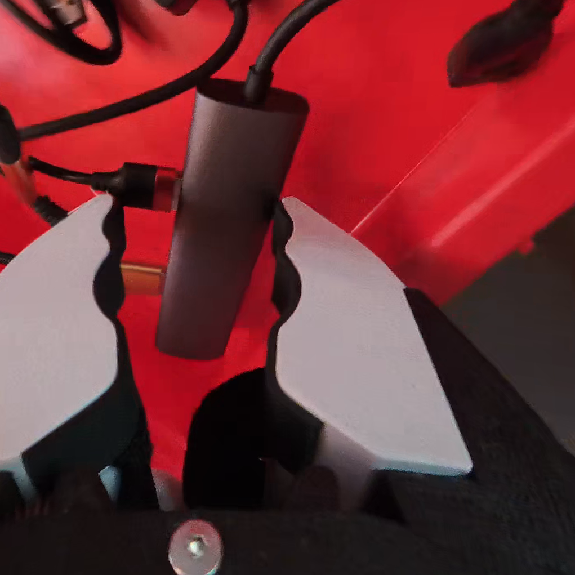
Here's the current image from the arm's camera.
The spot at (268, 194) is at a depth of 12.7 cm.
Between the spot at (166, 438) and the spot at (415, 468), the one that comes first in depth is the spot at (415, 468).
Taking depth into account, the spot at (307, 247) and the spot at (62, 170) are 8.4 cm apart.
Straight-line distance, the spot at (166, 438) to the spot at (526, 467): 12.7 cm.
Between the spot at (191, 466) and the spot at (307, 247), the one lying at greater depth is the spot at (191, 466).
